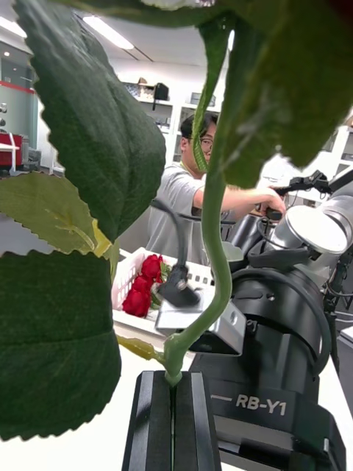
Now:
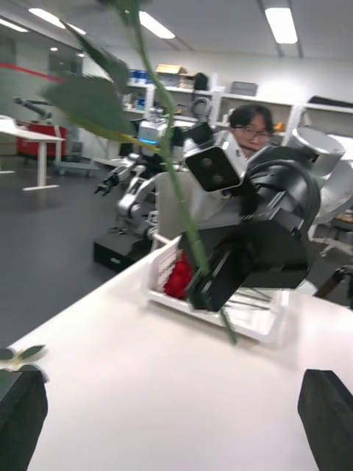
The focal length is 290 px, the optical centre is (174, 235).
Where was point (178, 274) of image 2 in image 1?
[137, 290]
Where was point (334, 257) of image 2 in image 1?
hidden
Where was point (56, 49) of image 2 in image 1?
[10, 54]
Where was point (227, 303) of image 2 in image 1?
hidden
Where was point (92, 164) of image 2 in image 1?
[51, 173]
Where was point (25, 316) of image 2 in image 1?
out of view
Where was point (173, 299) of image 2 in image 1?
[134, 318]
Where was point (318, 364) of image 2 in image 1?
hidden
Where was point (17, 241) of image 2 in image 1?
out of view
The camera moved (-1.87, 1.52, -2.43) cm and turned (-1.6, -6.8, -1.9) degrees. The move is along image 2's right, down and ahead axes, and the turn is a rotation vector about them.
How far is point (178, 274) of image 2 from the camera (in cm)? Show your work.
Same point in image 1: (137, 290)
Lens distortion: small
With the camera's turn undone = (137, 290) rotated by (1.6, 6.8, 1.9) degrees = (170, 281)
Shift in x = 170 - 178 = -8 px, too small to triangulate
Depth by eye ≈ 81.3 cm
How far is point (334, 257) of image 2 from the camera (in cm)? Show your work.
Same point in image 1: hidden, so can't triangulate
Depth by eye ≈ 353.2 cm
